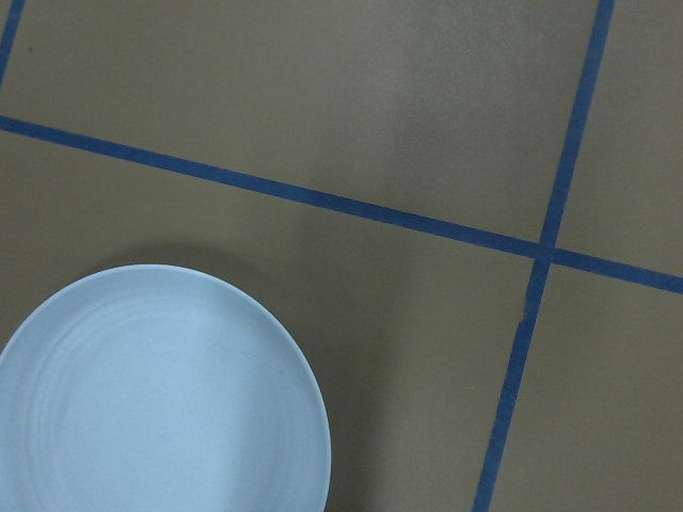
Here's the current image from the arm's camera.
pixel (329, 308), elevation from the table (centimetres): 0.0
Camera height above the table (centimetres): 32.1
